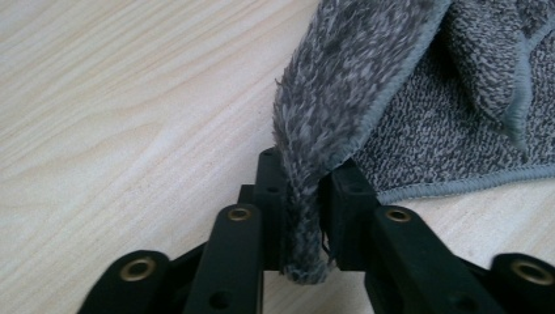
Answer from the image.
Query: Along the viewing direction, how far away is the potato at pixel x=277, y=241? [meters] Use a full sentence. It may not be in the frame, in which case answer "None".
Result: None
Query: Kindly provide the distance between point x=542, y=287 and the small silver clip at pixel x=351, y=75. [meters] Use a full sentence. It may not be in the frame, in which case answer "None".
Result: None
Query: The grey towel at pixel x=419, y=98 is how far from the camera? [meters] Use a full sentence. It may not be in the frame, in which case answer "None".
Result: The grey towel at pixel x=419, y=98 lies at roughly 0.129 metres from the camera.
